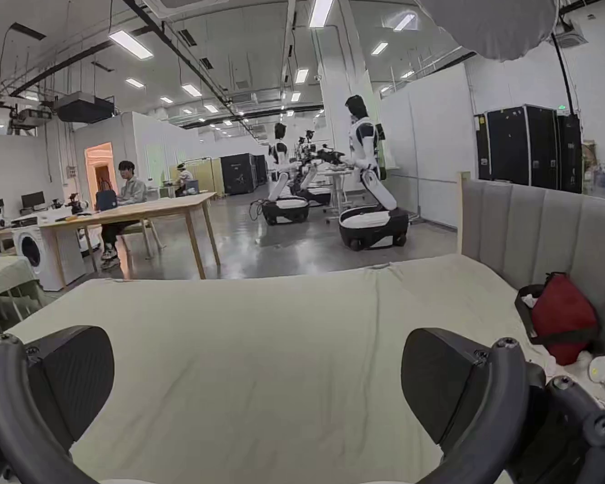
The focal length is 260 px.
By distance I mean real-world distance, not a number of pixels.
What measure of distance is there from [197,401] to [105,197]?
8.216 ft

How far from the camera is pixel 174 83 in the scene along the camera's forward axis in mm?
6848

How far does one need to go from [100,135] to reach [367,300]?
8148mm

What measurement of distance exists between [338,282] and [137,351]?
2.542ft

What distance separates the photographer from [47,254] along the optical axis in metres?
1.705

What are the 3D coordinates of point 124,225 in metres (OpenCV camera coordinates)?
(-2.155, -0.144, 2.628)

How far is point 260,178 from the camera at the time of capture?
8154mm

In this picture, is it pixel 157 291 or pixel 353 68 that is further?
pixel 353 68

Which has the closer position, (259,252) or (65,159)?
(259,252)

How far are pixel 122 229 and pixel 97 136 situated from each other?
17.866 feet

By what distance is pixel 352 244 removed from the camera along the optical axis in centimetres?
259.3

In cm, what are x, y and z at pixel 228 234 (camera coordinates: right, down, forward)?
(-111.6, -10.4, 381.3)

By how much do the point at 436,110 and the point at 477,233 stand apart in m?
2.165

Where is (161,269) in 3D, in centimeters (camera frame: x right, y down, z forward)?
(-151.8, 34.3, 252.7)

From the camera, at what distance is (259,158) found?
7799 millimetres

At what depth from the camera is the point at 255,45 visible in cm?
621.7

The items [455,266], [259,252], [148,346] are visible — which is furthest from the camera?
[259,252]

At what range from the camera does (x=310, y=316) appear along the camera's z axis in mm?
829

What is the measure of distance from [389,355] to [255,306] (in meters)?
0.498

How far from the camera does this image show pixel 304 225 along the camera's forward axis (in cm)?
382.8

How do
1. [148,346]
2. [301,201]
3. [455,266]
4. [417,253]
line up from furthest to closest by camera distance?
1. [301,201]
2. [417,253]
3. [455,266]
4. [148,346]

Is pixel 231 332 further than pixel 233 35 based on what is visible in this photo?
No

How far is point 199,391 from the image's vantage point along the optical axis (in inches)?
20.45
